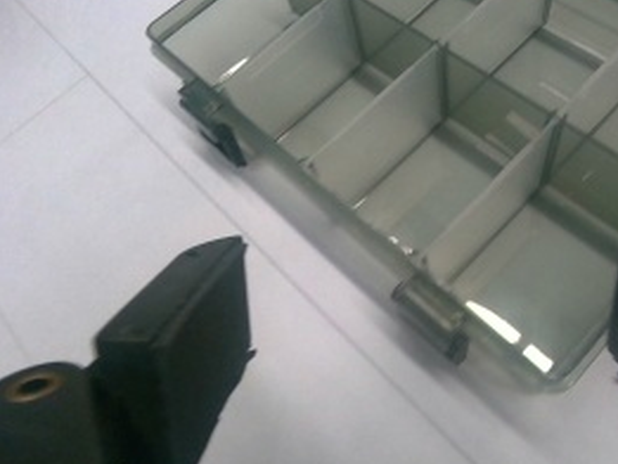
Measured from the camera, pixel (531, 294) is 167 millimetres away.
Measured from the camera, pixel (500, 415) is 155 millimetres away.
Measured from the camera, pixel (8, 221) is 246 millimetres away.
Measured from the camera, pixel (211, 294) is 82 millimetres away.
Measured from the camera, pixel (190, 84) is 198 millimetres away.
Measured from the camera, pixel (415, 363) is 170 millimetres away.
